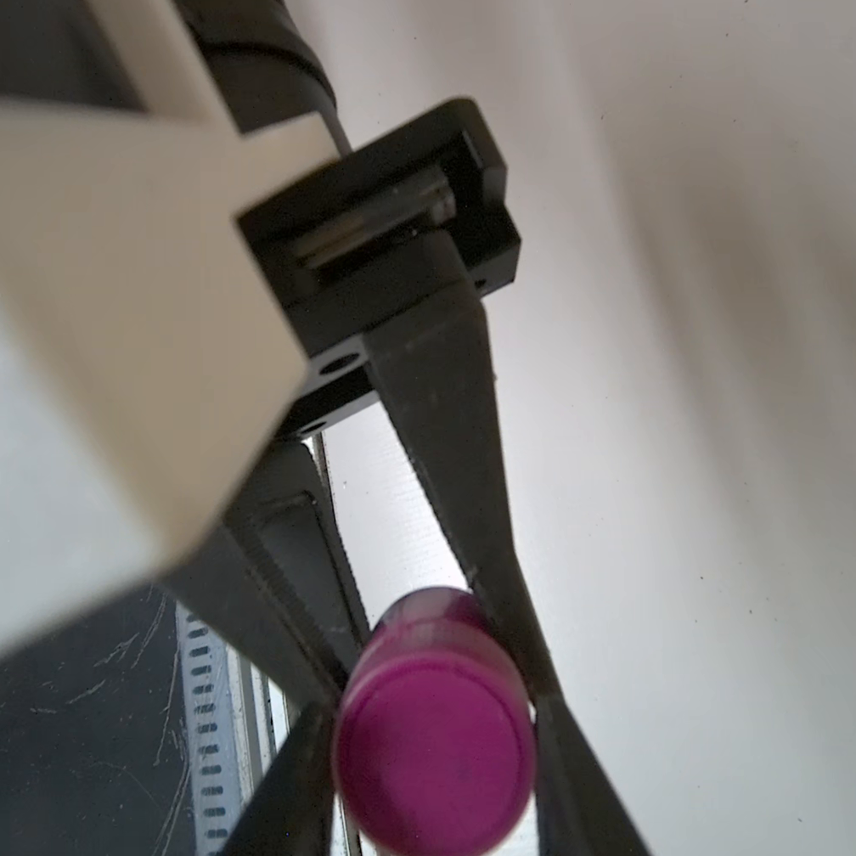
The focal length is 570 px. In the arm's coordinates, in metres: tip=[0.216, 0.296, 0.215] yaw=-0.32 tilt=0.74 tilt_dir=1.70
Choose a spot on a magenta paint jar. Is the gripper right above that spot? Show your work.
Magenta paint jar: pixel (431, 739)
Where the gripper would land: (425, 742)
Gap right in the picture ≈ 0.006 m
Gap up in the picture ≈ 0.004 m
Picture right, in the arm's axes = (cos(yaw), sin(yaw)) = (cos(-0.32), sin(-0.32)) = (0.949, -0.315)
Picture up, in the arm's axes = (-sin(yaw), cos(yaw)) = (0.315, 0.949)
Move = gap right × picture right + gap up × picture up = 0.006 × (0.949, -0.315) + 0.004 × (0.315, 0.949) = (0.007, 0.002) m
Target = tip + move = (0.216, 0.296) + (0.007, 0.002) = (0.223, 0.298) m
Length of the move = √(0.007² + 0.002²) = 0.007 m
Lined up (within 0.02 m)? 0.007 < 0.02, so yes
